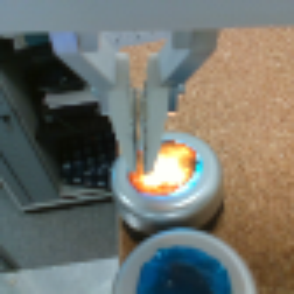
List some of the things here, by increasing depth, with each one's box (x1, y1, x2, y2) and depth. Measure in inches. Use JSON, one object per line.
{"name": "white cup", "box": [112, 228, 256, 294], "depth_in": 7.0}
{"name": "silver metal burner", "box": [112, 133, 224, 234], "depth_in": 7.9}

